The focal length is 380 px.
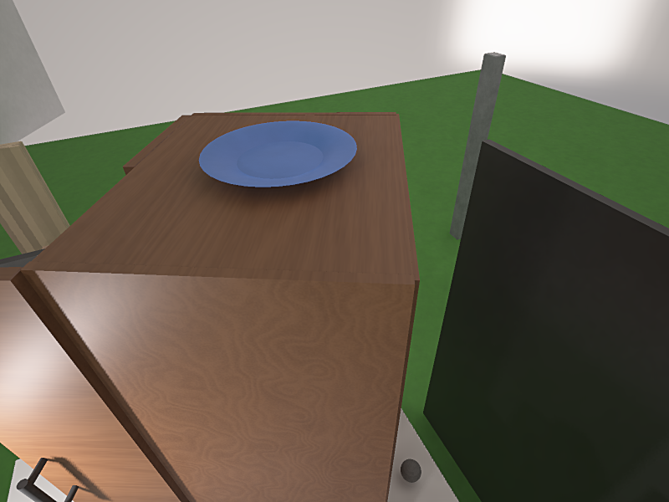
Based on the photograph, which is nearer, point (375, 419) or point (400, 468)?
point (375, 419)

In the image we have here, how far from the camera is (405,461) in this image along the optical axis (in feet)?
2.426

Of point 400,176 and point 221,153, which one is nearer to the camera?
point 400,176

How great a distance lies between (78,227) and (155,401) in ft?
0.581

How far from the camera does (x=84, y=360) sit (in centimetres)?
33.0

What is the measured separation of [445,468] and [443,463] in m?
0.018

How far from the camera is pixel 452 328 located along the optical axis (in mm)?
1170

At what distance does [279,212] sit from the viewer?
1.030 feet

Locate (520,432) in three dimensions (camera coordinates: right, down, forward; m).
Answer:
(0.492, 0.478, 1.003)

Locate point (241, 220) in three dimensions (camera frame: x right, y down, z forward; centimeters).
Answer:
(-7.5, -2.5, 30.6)

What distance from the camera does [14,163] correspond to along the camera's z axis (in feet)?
6.388

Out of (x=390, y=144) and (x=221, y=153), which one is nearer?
(x=221, y=153)

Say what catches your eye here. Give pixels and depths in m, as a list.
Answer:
- plate (278, 154): 0.393 m
- ball (411, 470): 0.720 m

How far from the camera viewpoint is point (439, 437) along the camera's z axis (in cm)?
148.4

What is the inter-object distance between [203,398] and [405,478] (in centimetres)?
53.9

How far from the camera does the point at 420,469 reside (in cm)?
72.7

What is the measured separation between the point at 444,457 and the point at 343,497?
1136 mm

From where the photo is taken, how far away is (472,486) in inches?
52.96
